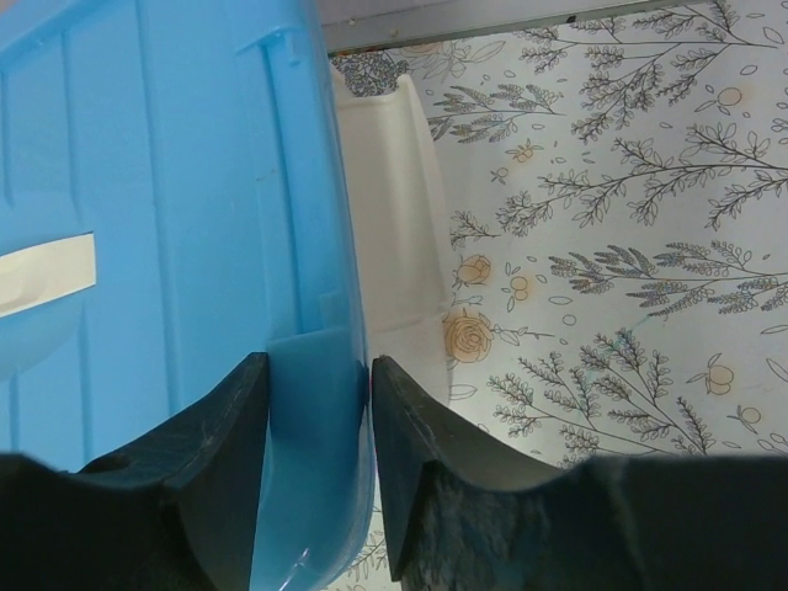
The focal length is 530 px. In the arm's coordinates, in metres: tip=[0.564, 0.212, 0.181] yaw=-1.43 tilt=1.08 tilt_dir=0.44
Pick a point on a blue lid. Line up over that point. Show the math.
Blue lid: pixel (124, 122)
Where the gripper would land: (321, 367)
Error right in the image ≈ -0.074 m
Error up in the image ≈ 0.086 m
Image right, in the arm's axes = (cos(yaw), sin(yaw)) = (cos(-1.43), sin(-1.43)) = (0.140, -0.990)
Image up, in the arm's axes = (-sin(yaw), cos(yaw)) = (0.990, 0.140)
Move = error right * image right + error up * image up = -0.074 * (0.140, -0.990) + 0.086 * (0.990, 0.140) = (0.075, 0.085) m
Target = tip + move = (0.564, 0.212) + (0.075, 0.085) = (0.639, 0.297) m
Distance to move = sqrt(0.075^2 + 0.085^2) = 0.113 m
Lined up before moving (within 0.02 m)? 0.113 >= 0.02, so no
